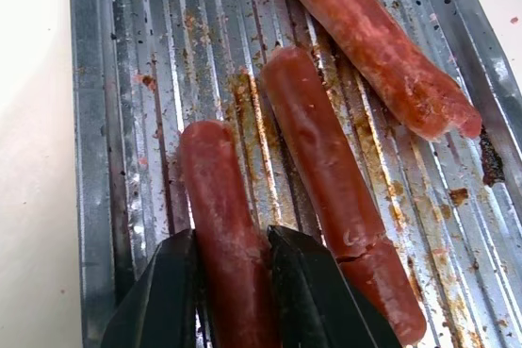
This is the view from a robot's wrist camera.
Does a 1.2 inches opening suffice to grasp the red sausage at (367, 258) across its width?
yes
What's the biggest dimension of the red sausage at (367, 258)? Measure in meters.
0.090 meters
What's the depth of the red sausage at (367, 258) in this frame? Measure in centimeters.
9.6 centimeters
